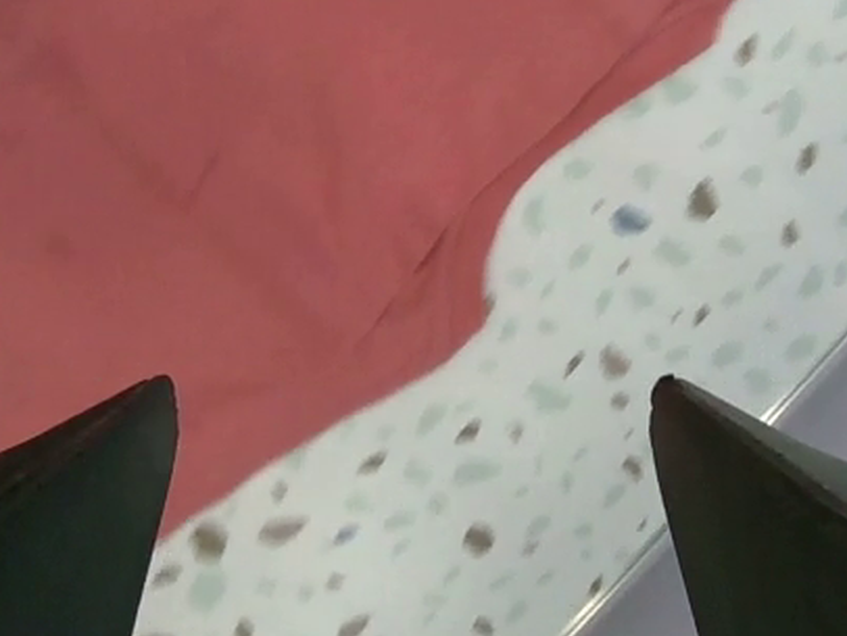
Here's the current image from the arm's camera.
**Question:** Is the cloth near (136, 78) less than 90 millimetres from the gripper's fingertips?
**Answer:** no

